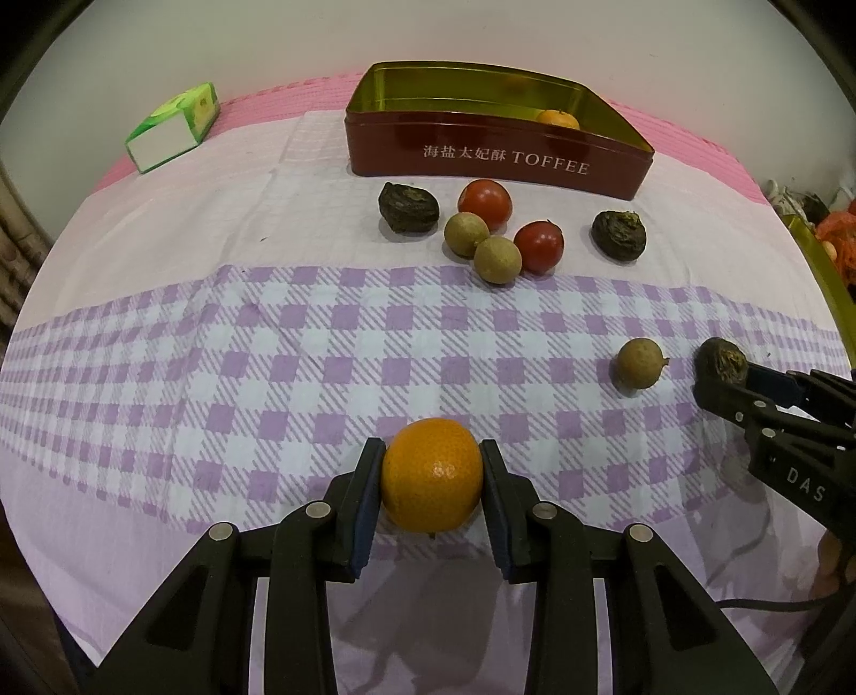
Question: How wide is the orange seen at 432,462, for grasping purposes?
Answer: Around 32 mm

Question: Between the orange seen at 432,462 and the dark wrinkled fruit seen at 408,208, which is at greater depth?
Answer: The dark wrinkled fruit

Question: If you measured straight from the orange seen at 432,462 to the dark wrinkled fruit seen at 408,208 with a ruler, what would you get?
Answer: Around 127 mm

